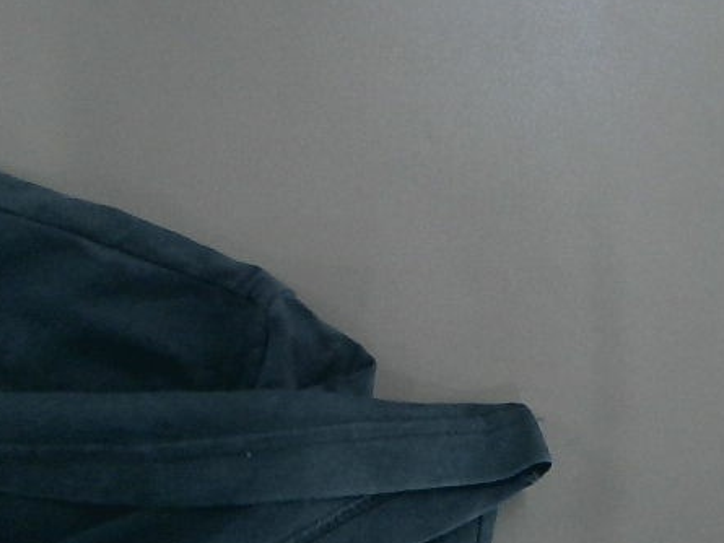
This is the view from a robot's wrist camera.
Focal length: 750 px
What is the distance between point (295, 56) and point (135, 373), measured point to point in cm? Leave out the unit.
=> 13.3
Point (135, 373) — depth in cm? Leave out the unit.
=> 27.8
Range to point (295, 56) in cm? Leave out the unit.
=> 29.1
